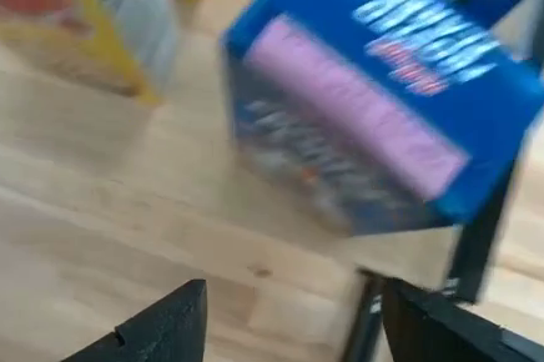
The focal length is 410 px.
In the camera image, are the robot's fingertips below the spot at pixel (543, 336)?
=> no
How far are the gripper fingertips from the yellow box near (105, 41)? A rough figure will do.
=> 12 cm
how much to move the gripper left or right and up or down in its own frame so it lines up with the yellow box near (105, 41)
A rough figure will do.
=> left 7 cm, then up 7 cm
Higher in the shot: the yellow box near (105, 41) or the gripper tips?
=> the yellow box near (105, 41)
